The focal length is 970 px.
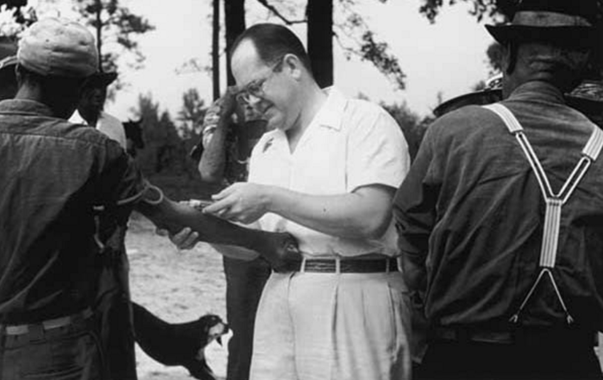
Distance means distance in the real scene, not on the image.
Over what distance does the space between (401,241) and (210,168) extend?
276cm

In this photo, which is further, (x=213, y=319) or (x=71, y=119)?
(x=213, y=319)

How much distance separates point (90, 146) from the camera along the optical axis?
3.16 meters

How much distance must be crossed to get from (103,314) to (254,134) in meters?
1.42

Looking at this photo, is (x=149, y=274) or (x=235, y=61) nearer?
(x=235, y=61)

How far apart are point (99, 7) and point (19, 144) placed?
18533mm

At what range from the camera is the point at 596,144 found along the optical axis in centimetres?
293

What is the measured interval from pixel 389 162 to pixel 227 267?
231 cm

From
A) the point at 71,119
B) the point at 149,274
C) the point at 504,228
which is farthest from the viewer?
the point at 149,274

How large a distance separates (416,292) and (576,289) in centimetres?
63

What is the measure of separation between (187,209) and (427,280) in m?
1.00

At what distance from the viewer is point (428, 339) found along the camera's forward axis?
3162 mm

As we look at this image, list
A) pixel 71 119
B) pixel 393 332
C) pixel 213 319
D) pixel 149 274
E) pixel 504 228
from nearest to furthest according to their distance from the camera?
pixel 504 228
pixel 393 332
pixel 71 119
pixel 213 319
pixel 149 274

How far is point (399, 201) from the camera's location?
315 centimetres

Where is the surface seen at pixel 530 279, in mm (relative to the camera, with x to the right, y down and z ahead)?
(677, 264, 2873)

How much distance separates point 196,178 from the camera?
2211 cm

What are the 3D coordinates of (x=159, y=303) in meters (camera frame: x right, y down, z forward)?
(-1.36, 1.09, 9.34)

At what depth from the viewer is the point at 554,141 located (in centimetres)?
289

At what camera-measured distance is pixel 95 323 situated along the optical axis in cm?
341

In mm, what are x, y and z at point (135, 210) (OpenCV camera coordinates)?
(-599, 73, 3504)

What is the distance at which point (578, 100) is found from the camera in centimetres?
431

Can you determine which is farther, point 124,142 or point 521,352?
point 124,142

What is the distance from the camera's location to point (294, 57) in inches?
145
